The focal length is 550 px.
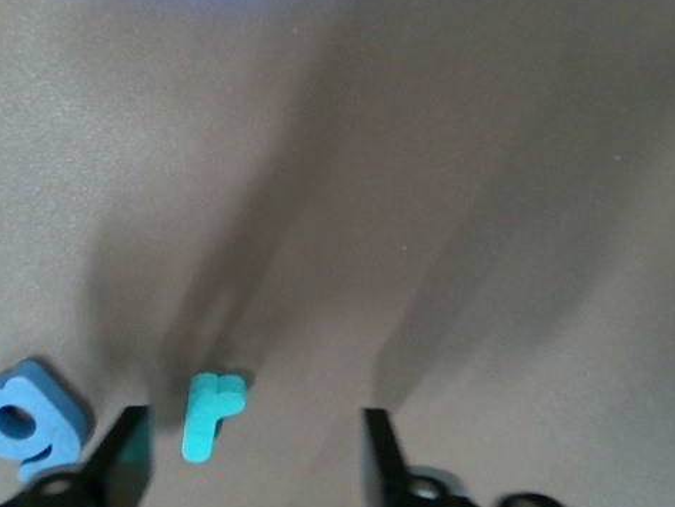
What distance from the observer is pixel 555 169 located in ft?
0.517

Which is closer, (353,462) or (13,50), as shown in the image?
(13,50)

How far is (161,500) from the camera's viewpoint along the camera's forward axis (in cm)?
17.3

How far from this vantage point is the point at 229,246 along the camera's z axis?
0.149m

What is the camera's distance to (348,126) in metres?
0.143

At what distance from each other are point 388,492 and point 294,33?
0.108 meters

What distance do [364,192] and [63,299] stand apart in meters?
0.087

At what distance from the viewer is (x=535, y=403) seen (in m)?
0.184

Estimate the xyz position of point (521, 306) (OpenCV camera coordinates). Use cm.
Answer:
(5.5, 1.6, 17.1)

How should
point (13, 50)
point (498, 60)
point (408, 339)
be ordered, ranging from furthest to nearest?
point (408, 339)
point (498, 60)
point (13, 50)

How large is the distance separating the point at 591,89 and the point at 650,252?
0.055 m

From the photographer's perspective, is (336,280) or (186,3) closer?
(186,3)

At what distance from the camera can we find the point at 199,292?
0.498 ft

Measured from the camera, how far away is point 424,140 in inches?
5.83

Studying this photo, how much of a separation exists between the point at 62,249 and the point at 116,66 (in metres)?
0.050

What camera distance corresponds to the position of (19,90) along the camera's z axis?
127mm

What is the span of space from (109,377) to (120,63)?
88 mm

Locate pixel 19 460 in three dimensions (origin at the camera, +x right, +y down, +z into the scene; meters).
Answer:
(-0.096, 0.062, 0.160)

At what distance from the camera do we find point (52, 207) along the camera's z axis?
137mm

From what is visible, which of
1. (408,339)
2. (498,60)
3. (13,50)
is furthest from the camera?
(408,339)

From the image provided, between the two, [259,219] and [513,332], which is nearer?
[259,219]

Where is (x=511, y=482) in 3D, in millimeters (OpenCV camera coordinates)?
(59, 77, 194)

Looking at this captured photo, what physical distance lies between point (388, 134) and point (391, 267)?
3.8 cm
